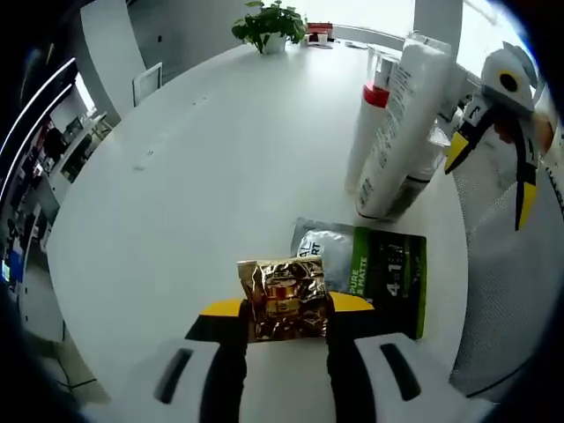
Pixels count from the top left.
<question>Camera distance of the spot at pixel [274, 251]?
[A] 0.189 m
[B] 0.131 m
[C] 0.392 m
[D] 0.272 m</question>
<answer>[A]</answer>
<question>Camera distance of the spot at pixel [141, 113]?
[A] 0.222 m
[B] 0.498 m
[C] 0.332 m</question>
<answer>[B]</answer>
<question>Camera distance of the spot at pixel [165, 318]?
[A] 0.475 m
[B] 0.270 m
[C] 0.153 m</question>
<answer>[C]</answer>
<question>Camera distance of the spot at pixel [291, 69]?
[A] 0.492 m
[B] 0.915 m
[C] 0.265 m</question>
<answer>[A]</answer>
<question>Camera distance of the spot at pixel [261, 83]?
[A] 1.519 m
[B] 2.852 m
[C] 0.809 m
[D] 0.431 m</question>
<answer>[D]</answer>
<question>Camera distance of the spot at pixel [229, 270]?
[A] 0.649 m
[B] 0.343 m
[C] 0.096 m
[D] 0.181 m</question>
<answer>[D]</answer>
